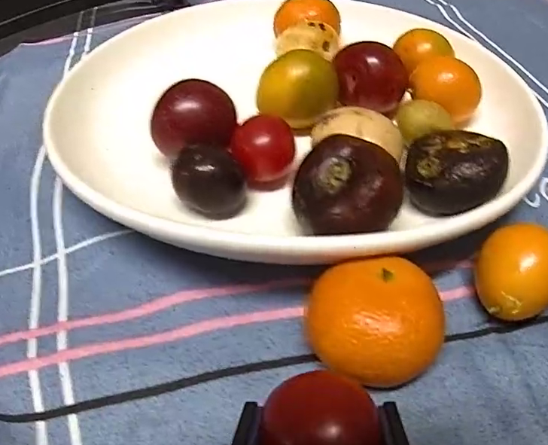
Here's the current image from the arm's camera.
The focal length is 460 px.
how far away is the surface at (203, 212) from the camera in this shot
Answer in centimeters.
18.8

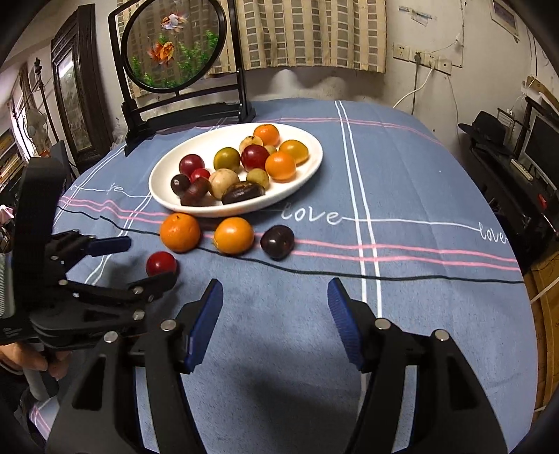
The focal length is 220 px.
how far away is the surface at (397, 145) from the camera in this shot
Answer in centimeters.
31.6

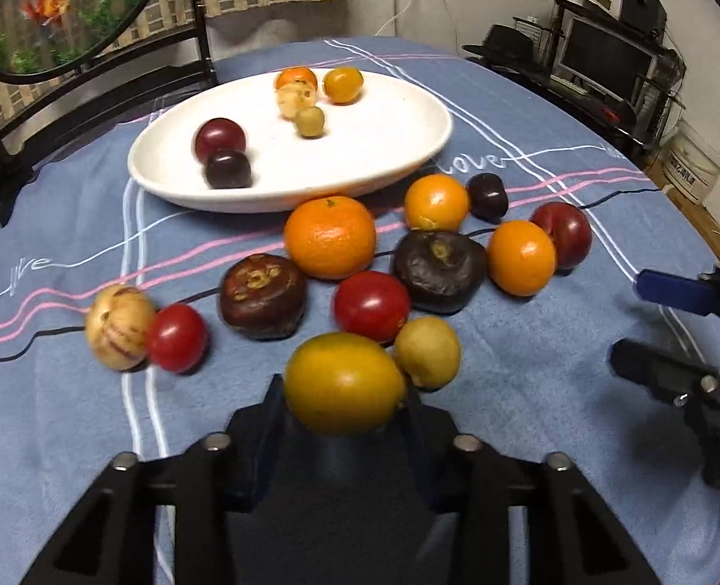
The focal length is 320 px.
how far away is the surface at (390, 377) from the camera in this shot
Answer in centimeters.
10.1

